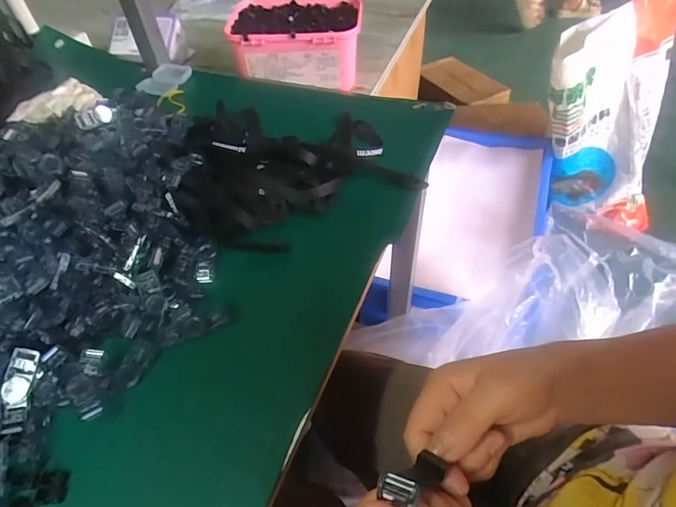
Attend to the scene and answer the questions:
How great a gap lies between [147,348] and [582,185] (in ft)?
4.336

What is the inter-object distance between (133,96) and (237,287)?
0.385 m

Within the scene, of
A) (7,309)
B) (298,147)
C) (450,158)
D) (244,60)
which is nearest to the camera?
(7,309)

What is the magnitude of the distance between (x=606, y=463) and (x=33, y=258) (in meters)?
0.494

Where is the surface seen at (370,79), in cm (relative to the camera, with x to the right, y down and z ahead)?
(5.7, -30.7, 78.3)

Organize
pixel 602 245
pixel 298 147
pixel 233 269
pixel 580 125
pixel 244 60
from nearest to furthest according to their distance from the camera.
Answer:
pixel 233 269
pixel 298 147
pixel 244 60
pixel 602 245
pixel 580 125

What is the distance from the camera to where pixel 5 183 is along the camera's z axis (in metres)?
0.408

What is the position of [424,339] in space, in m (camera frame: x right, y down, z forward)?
(0.181, 0.183, 0.907)

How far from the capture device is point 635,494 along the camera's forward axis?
289mm

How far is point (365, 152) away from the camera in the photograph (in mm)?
495

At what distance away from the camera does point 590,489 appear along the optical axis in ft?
1.052

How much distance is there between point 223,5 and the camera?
44.67 inches

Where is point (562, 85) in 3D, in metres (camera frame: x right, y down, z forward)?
(0.492, -0.367, 0.979)

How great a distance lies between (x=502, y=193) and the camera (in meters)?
1.225

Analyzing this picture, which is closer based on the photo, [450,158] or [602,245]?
[602,245]

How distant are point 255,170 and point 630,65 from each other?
3.432ft

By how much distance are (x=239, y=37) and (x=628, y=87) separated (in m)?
0.963

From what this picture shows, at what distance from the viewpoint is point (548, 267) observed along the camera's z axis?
0.709 meters

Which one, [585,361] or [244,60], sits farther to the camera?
[244,60]

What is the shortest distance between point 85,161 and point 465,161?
41.34 inches

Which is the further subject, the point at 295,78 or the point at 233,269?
the point at 295,78

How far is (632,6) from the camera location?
0.962 m

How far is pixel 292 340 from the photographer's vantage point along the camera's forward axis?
45.8 centimetres
